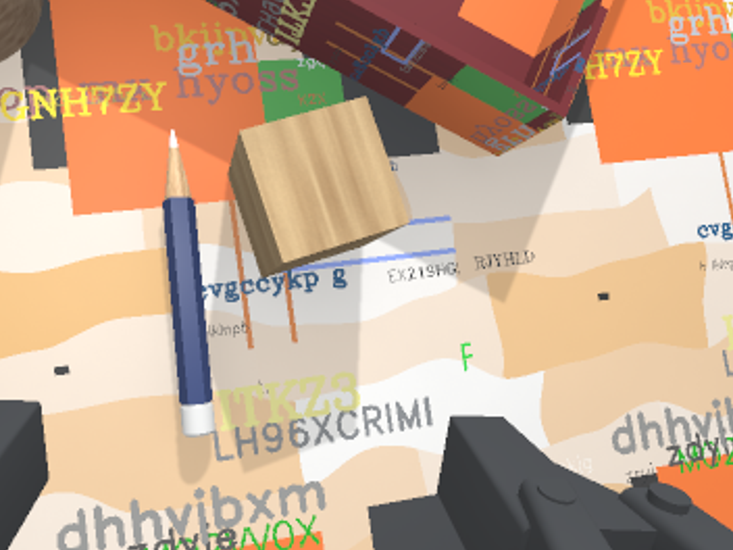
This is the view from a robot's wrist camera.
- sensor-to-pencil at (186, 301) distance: 146 mm
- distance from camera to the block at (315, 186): 136 mm
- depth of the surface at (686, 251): 221 mm
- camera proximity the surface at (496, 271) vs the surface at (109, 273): the surface at (109, 273)
